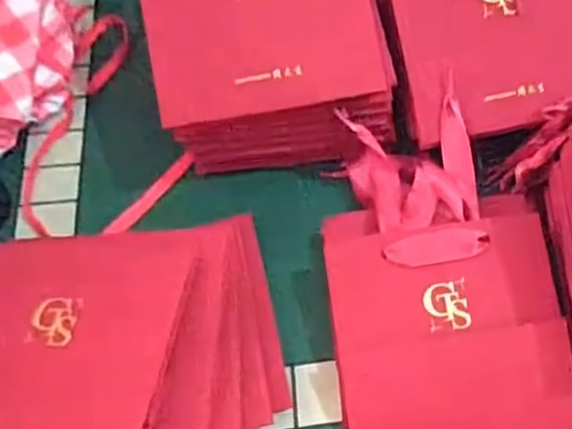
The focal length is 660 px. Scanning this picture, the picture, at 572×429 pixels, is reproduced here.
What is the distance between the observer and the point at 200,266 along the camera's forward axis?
41.4 cm

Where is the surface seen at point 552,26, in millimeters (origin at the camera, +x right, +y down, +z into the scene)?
(179, -128, 430)

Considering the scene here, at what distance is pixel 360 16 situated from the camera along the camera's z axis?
434 mm

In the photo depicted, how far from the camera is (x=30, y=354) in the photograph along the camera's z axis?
1.317 ft

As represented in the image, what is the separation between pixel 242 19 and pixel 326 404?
0.814 feet

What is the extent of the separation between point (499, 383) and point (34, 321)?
27.0cm

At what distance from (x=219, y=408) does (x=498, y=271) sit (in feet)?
0.601

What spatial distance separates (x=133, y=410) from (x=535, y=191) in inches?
11.50

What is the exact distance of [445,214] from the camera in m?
0.423

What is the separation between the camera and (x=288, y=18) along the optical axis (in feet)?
1.449

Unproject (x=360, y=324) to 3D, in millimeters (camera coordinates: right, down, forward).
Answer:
(46, 67, 399)

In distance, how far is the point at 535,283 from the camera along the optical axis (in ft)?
1.263

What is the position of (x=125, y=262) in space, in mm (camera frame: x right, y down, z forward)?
(-92, 30, 429)

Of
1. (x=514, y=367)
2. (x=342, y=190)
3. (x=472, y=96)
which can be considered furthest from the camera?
(x=342, y=190)

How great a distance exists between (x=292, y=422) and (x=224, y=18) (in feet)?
0.839

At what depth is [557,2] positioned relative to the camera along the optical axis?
42.9cm

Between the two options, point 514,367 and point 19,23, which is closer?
point 514,367

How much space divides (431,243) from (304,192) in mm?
115

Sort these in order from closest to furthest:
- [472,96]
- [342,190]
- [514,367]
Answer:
1. [514,367]
2. [472,96]
3. [342,190]

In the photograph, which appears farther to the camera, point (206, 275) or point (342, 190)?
point (342, 190)

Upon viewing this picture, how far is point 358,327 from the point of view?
0.399 m

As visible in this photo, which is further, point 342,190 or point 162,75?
point 342,190

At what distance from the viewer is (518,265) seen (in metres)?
0.391
